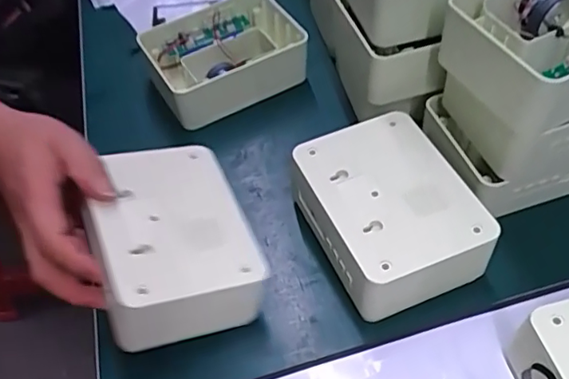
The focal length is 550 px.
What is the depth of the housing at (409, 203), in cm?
42.4
